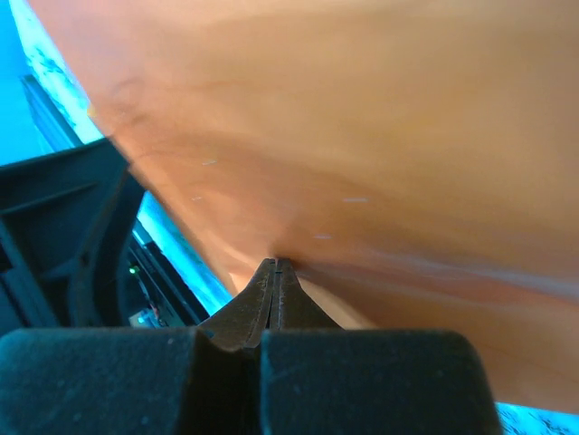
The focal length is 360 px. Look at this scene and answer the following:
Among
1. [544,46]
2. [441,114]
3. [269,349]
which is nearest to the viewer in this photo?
[269,349]

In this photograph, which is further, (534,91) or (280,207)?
(280,207)

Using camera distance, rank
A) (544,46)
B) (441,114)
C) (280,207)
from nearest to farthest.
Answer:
(544,46), (441,114), (280,207)

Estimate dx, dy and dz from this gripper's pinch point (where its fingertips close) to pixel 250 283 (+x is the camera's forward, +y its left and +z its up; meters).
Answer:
(-0.037, 0.007, 0.000)

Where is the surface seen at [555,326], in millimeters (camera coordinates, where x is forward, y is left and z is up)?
(91, -69, -28)

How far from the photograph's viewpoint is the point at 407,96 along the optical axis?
0.286 ft

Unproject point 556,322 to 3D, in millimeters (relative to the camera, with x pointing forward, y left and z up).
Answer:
(90, -68, -26)

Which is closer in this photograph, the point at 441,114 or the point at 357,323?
the point at 441,114

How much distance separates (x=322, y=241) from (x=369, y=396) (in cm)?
10.7

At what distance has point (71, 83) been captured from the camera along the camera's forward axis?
0.311 metres

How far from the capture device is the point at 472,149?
0.084 meters

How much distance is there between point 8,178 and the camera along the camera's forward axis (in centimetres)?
18.3

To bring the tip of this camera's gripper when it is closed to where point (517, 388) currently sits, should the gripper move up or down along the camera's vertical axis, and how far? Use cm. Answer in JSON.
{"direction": "down", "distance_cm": 3.4}

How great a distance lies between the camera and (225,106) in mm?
132

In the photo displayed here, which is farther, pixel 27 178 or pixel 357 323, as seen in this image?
pixel 27 178

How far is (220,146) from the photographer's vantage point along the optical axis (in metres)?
0.147

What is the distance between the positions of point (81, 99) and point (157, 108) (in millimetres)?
191

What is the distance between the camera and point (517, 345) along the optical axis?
0.103m

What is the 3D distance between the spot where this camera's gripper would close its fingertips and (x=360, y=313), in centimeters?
3.9

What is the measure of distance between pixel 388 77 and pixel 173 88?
100mm

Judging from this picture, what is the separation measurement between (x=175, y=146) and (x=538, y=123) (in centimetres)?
14.6

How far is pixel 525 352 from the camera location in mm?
102

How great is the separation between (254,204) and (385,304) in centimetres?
6.7

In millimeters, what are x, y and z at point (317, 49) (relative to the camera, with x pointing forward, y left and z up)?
(96, -7, 46)

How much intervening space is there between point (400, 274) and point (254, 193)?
67 millimetres

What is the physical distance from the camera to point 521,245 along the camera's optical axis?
0.088 meters

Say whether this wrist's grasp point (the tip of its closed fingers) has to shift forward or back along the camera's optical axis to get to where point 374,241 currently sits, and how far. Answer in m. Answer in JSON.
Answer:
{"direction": "back", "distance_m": 0.029}
